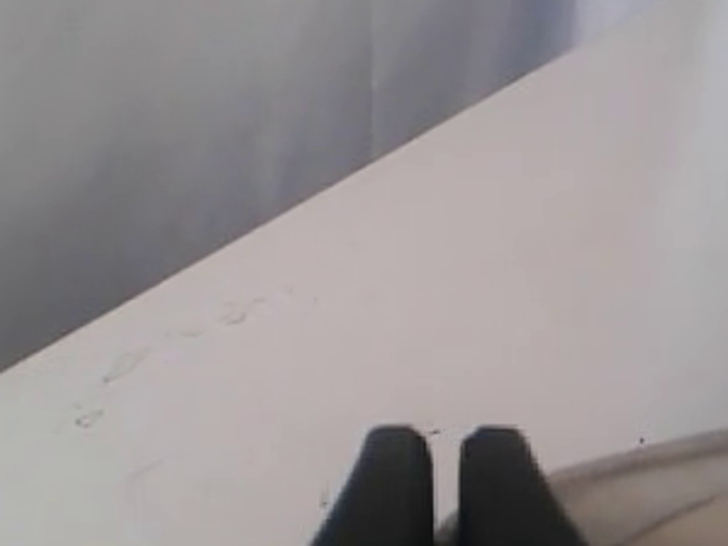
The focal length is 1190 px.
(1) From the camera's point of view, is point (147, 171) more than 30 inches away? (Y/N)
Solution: N
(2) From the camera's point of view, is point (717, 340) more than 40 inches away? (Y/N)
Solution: N
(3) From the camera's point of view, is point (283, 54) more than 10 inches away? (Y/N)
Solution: Y
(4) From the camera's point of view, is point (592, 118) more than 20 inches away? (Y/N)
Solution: Y
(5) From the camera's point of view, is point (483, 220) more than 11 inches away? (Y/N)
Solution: Y
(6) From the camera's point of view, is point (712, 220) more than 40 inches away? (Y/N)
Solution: N
